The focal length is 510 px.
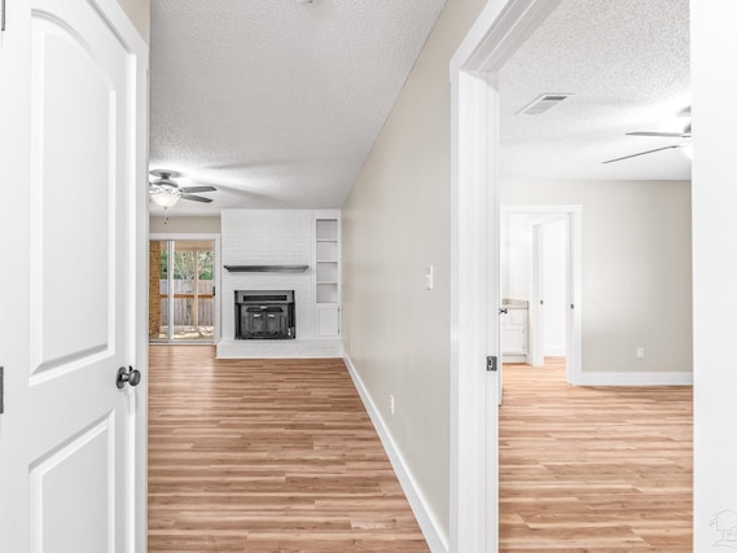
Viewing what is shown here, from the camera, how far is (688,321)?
5.99 m

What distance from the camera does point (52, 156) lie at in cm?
124

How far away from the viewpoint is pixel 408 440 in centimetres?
291

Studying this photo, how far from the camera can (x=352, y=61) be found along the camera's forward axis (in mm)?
2715

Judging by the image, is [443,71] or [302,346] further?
[302,346]

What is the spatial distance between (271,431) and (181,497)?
1271mm

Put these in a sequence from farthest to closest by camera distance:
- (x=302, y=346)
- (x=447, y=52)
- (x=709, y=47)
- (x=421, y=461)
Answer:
(x=302, y=346) → (x=421, y=461) → (x=447, y=52) → (x=709, y=47)

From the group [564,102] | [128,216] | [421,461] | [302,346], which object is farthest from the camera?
[302,346]

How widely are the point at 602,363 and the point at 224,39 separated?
215 inches

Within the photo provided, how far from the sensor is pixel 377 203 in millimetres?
4356

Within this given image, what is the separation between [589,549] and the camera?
239cm

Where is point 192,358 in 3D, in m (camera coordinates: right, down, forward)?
(-2.74, 1.27, 7.90)

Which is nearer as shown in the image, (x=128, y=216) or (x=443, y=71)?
(x=128, y=216)

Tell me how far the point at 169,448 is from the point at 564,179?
503cm

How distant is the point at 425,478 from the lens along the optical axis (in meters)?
2.48

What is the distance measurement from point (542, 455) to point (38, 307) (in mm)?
3355

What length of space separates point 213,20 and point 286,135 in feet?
6.13

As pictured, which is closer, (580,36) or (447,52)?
(447,52)

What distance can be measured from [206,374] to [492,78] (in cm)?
569

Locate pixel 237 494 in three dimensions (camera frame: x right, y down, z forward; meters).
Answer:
(-0.74, 1.23, 2.87)

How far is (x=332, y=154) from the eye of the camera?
482 centimetres

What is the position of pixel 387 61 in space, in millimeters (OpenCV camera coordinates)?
(103, -1146, 2713)

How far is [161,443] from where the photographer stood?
3.74m
